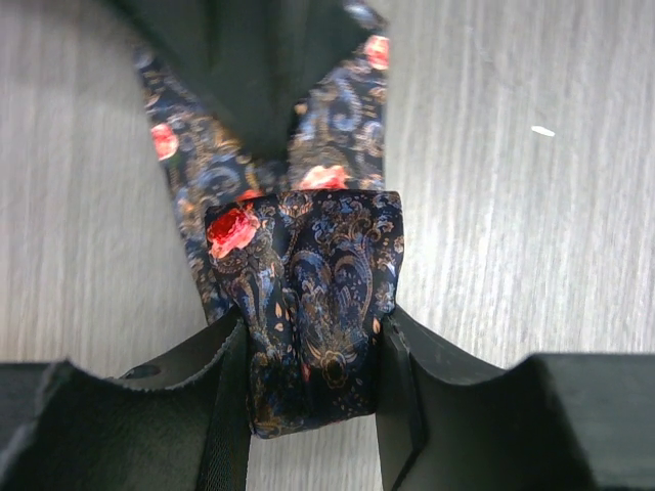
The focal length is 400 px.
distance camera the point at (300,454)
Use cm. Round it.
16cm
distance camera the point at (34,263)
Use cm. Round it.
15cm
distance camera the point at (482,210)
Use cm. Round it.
16cm
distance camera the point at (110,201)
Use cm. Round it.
15cm
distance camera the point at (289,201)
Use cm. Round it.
13cm
